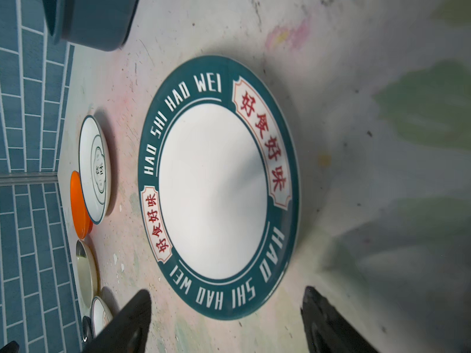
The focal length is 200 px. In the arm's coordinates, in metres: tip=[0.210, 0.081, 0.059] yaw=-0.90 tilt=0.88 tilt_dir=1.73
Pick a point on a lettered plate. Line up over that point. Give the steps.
Lettered plate: pixel (219, 174)
Going straight down, the gripper lands at: (263, 271)
Error right in the picture ≈ -0.044 m
Error up in the picture ≈ 0.053 m
Picture right, in the arm's axes = (cos(yaw), sin(yaw)) = (cos(-0.90), sin(-0.90)) = (0.622, -0.783)
Picture up, in the arm's axes = (-sin(yaw), cos(yaw)) = (0.783, 0.622)
Move = error right × picture right + error up × picture up = -0.044 × (0.622, -0.783) + 0.053 × (0.783, 0.622) = (0.014, 0.067) m
Goal = tip + move = (0.210, 0.081) + (0.014, 0.067) = (0.224, 0.148) m
Distance to move = √(0.014² + 0.067²) = 0.068 m
Lined up already (within 0.02 m)? 0.068 ≥ 0.02, so no
